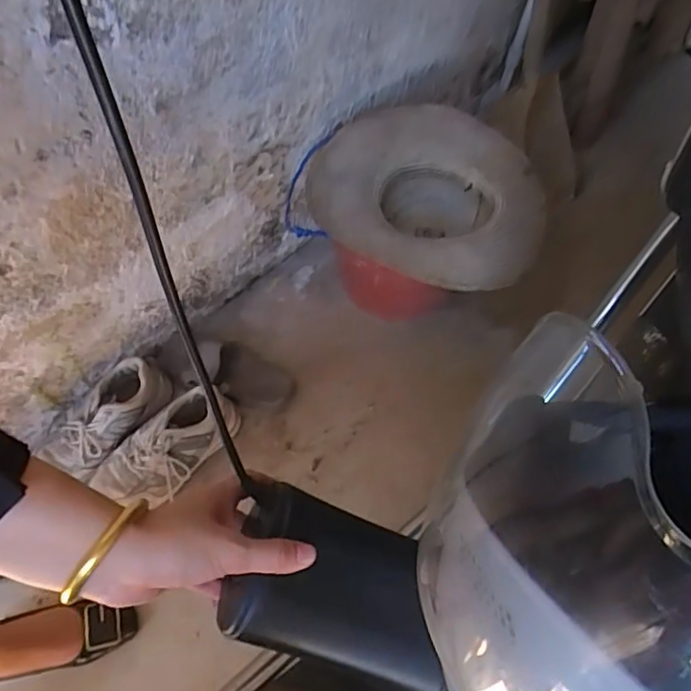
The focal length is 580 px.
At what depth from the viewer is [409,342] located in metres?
1.104

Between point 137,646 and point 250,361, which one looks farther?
point 250,361

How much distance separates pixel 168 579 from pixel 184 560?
0.045 ft

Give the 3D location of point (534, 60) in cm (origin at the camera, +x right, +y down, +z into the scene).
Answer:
(37.3, -56.2, 113.7)

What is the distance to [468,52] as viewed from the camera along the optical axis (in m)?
1.321

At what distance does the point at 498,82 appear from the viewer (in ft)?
5.003

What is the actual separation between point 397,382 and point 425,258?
0.952ft

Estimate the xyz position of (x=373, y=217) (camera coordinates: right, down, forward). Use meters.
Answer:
(0.044, -0.204, 0.919)

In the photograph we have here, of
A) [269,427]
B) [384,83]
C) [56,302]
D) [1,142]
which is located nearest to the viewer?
[1,142]

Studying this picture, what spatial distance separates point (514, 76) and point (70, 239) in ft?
3.938

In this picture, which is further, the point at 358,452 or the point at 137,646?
the point at 358,452

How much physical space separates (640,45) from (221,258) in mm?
1102

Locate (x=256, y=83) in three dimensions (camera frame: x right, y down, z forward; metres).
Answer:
(-0.130, -0.384, 0.844)

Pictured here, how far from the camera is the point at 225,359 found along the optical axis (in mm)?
1026

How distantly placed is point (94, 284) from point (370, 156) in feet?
1.649

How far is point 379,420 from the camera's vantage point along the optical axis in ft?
3.264

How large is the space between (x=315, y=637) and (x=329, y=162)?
30.57 inches

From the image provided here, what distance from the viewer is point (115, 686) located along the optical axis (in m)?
0.768

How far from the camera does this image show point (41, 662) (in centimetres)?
72.6

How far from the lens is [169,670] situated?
775 millimetres

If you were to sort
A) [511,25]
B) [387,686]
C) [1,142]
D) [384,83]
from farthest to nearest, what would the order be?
[511,25]
[384,83]
[1,142]
[387,686]

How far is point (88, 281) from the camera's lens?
81.3 centimetres

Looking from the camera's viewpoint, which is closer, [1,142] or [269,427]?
[1,142]
